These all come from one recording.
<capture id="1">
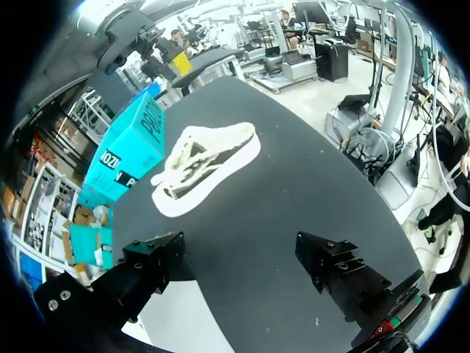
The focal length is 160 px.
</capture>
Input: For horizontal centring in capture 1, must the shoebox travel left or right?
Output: Right.
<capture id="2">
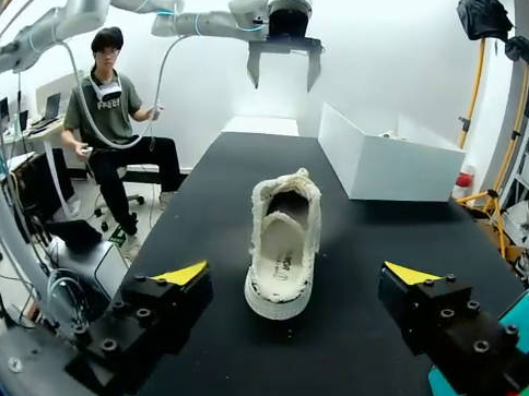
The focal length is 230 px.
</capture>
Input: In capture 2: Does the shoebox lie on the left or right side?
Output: Right.
